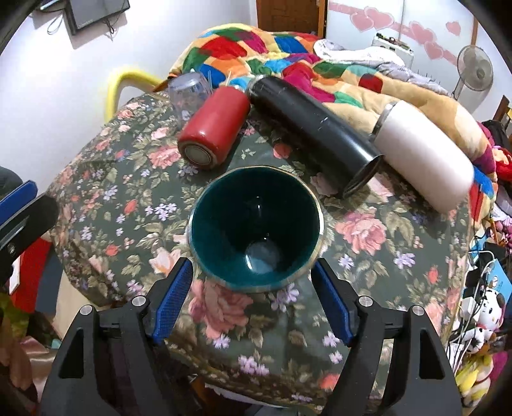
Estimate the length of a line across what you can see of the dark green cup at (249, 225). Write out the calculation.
Real size ≈ 7.1 cm
Endpoints: (198, 199), (315, 259)
Size in pixels = sqrt((315 - 198)^2 + (259 - 199)^2) = 131 px
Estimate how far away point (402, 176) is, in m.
0.200
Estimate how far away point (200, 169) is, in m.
0.237
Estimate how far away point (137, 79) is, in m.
0.963
